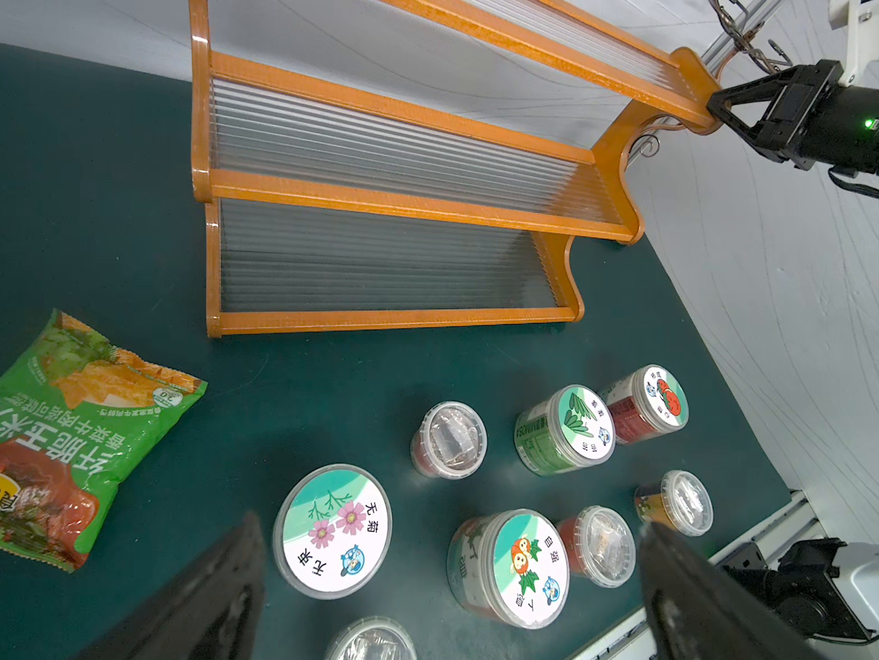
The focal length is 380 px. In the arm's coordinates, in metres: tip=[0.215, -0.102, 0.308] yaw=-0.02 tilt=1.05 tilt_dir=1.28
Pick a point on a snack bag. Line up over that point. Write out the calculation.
Snack bag: pixel (24, 471)
Where the gripper would land: (322, 555)
Gap right in the picture ≈ -0.194 m
Gap up in the picture ≈ 0.046 m
Picture right, in the arm's axes = (cos(yaw), sin(yaw)) = (cos(-0.02), sin(-0.02)) = (1.000, -0.020)
Picture up, in the arm's axes = (-sin(yaw), cos(yaw)) = (0.020, 1.000)
Move = gap right · picture right + gap up · picture up = -0.194 · (1.000, -0.020) + 0.046 · (0.020, 1.000) = (-0.193, 0.050) m
Goal = tip + move = (0.215, -0.102) + (-0.193, 0.050) = (0.022, -0.052) m
Length of the move = √((-0.193)² + 0.050²) = 0.199 m
Lined up to begin with (within 0.02 m)? 0.199 ≥ 0.02, so no
